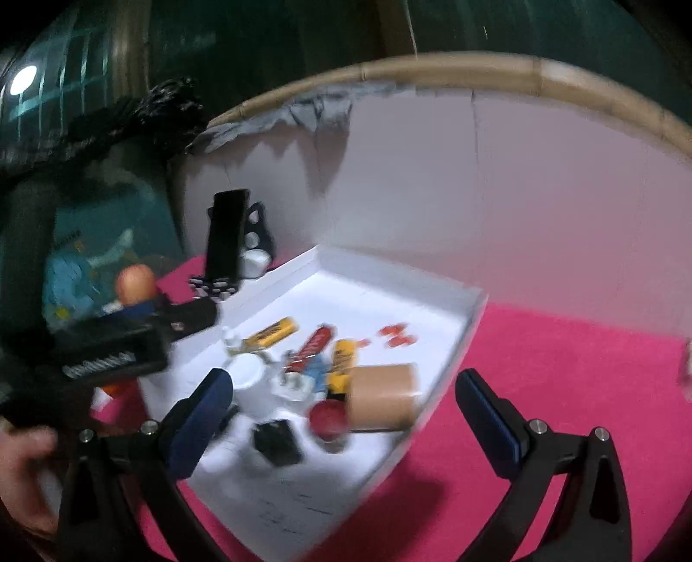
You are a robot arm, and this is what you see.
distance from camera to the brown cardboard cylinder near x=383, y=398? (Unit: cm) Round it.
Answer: Maybe 17 centimetres.
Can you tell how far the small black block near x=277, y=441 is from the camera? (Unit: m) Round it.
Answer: Close to 0.15 metres.
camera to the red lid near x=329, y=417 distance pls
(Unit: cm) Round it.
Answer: Roughly 17 centimetres from the viewpoint.
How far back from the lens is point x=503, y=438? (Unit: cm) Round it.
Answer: I'd estimate 7 centimetres.
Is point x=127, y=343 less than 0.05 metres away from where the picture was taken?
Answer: No
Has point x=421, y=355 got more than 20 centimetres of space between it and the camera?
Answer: Yes
